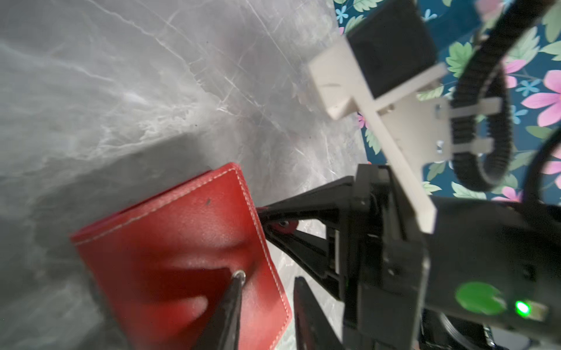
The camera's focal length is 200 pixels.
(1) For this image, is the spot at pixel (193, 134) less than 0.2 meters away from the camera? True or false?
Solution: True
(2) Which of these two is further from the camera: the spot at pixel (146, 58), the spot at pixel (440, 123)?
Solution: spot at pixel (146, 58)
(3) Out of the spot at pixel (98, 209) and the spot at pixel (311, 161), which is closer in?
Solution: spot at pixel (98, 209)
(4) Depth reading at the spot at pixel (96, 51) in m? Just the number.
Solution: 0.096
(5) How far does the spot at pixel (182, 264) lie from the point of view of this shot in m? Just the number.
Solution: 0.088
